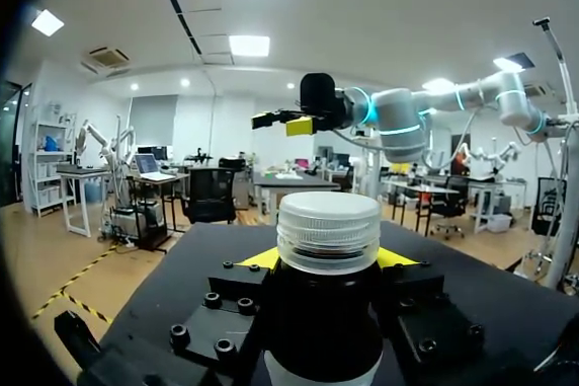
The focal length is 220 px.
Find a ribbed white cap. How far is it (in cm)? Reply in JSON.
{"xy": [327, 233], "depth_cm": 7.0}
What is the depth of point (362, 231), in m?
0.074
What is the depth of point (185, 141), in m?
3.273
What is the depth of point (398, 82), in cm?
317.9
